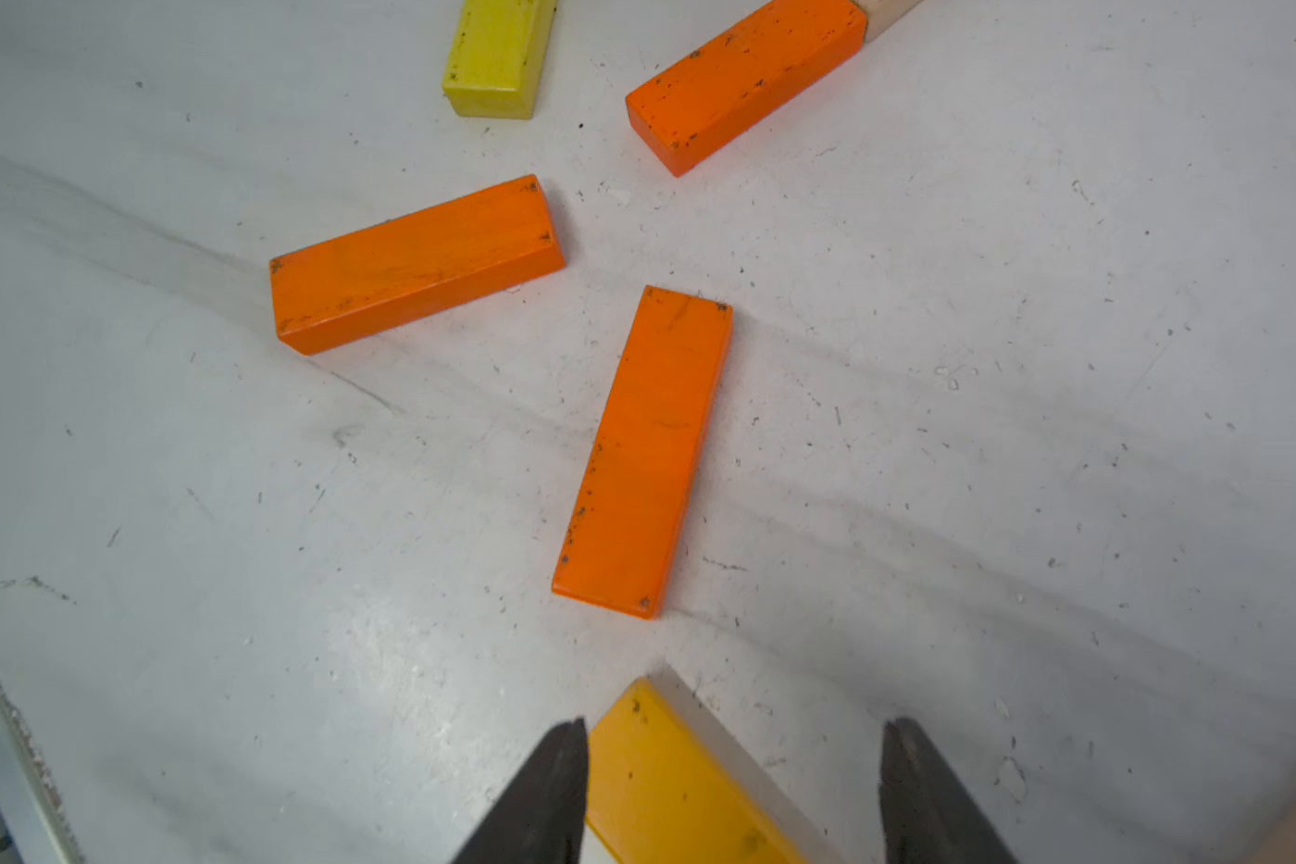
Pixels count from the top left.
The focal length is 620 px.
**Question:** What is the longest measurement of the long orange block at (x=402, y=269)? Reply in plain English.
**Answer:** Maybe 8.7 cm.

**Question:** Let me know the depth of the long orange block at (x=402, y=269). Reply in plain English.
**Answer:** Its depth is about 19.5 cm.

